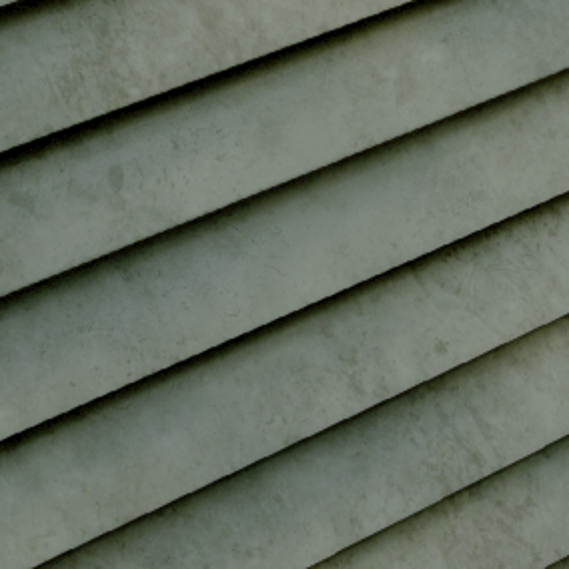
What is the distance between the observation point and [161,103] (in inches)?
46.3

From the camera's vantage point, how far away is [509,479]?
1.59m

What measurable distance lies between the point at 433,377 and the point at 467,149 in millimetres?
488

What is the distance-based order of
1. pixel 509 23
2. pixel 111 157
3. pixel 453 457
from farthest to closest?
pixel 453 457 → pixel 509 23 → pixel 111 157

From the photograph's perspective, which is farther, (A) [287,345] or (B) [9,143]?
(A) [287,345]

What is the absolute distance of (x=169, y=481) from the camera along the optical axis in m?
1.34

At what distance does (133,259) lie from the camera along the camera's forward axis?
1233 millimetres

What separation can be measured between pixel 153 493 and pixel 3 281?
508mm

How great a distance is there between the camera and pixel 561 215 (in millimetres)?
1489

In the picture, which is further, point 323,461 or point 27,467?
point 323,461

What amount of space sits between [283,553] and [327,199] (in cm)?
72

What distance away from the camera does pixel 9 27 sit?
1059 millimetres

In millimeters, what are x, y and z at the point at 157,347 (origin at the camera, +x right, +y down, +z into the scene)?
(-252, 113, 1276)

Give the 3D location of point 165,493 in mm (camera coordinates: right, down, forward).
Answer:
(-242, 391, 1347)

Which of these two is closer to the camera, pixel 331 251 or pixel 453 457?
pixel 331 251

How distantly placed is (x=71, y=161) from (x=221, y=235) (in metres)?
0.33

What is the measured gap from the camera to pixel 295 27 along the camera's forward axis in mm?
1205

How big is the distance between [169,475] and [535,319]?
0.84m

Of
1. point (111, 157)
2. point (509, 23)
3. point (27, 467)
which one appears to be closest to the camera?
point (111, 157)

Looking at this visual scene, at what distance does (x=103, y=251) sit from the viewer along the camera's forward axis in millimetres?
1197

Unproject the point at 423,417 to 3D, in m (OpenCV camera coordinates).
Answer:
(0.28, 0.26, 1.49)

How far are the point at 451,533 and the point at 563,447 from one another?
1.03 ft

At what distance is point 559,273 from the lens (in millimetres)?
1508
